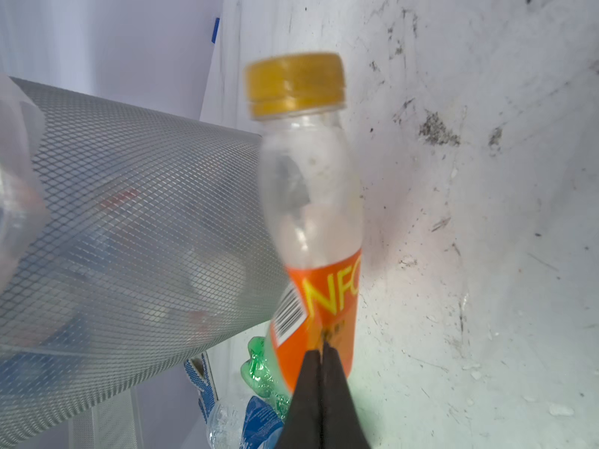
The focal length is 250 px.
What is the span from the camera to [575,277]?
0.107 metres

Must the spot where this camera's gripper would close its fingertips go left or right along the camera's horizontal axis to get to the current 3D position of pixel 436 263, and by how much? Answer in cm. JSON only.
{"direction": "right", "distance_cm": 8.3}

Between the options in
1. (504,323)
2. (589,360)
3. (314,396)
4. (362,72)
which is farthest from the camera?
(362,72)

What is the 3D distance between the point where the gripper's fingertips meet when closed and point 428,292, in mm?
105

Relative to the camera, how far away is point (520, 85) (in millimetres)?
117

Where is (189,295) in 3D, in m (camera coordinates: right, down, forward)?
(-0.078, 0.048, 0.190)

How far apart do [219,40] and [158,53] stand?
0.347 feet

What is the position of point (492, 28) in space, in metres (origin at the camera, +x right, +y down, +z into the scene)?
(0.103, -0.098, 0.124)

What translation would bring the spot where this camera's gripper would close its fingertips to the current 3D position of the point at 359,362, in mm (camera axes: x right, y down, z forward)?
(46, 64, 122)

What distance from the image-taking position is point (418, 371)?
17.4cm

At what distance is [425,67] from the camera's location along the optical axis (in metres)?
0.153

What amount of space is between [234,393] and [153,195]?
40.8 cm

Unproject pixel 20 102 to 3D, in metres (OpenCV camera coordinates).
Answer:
(-0.128, -0.053, 0.125)

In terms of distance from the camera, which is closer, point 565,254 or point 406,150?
point 565,254

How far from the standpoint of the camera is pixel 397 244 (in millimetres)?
179

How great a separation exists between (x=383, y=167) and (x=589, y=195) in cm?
10.8

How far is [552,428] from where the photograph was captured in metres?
0.119

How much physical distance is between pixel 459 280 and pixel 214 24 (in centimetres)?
49.5

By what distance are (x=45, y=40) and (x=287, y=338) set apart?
0.496 metres

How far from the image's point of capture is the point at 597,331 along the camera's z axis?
0.104 meters

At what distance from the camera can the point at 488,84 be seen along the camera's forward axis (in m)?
0.127

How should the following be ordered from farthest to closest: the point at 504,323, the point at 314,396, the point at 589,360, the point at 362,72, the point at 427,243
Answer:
the point at 362,72 > the point at 427,243 > the point at 504,323 > the point at 589,360 > the point at 314,396

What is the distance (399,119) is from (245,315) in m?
0.203

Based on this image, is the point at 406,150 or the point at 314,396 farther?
the point at 406,150

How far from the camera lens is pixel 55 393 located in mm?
159

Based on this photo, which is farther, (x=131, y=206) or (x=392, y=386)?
(x=392, y=386)

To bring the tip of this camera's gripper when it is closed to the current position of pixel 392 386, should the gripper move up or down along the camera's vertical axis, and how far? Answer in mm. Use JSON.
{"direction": "down", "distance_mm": 69}
